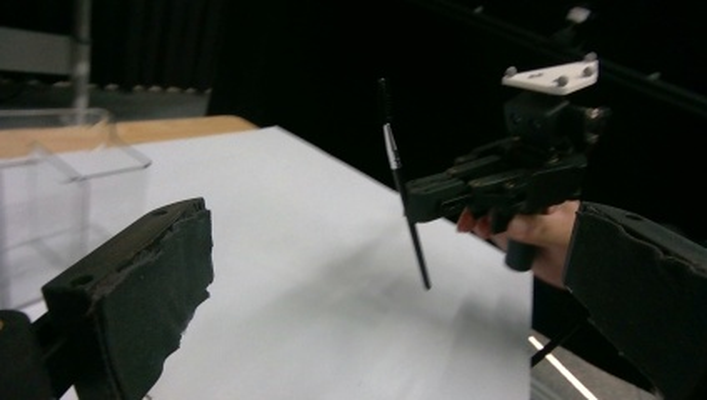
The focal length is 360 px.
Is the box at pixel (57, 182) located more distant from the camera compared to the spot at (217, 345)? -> no
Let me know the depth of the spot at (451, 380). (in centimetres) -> 30.0 cm
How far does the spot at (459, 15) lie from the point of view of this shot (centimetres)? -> 104.4 cm
